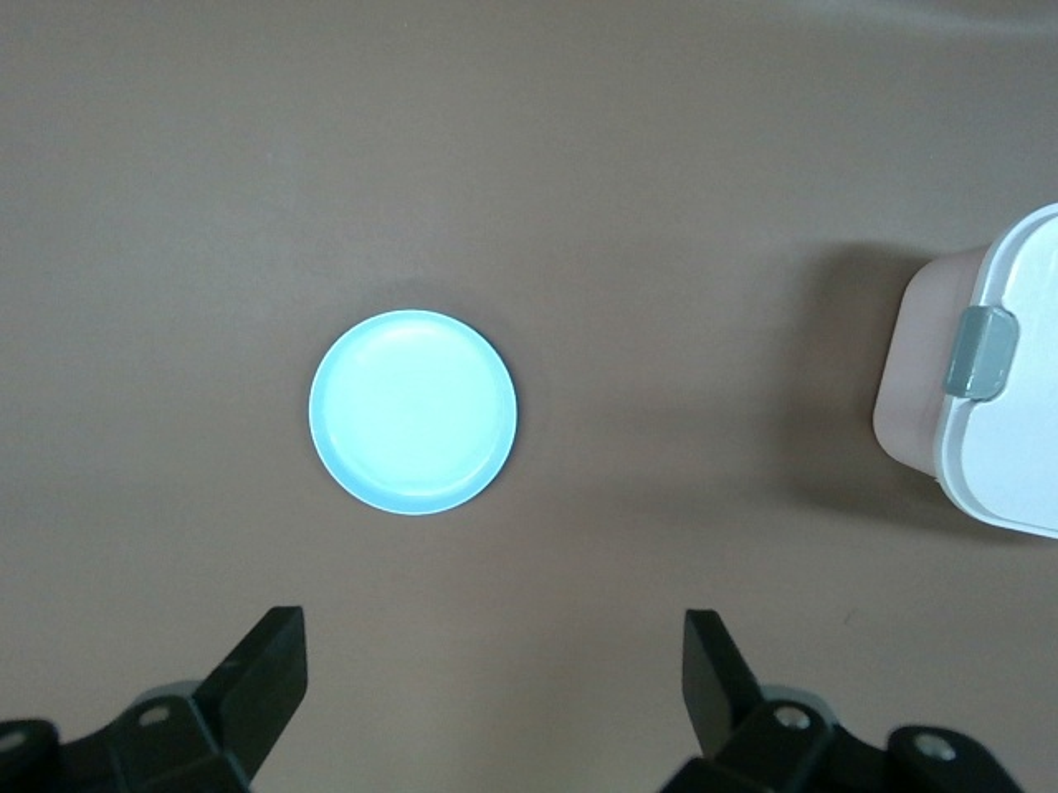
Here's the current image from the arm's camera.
(1) The blue plate: how wide in cm? A rough figure will do.
Solution: 19cm
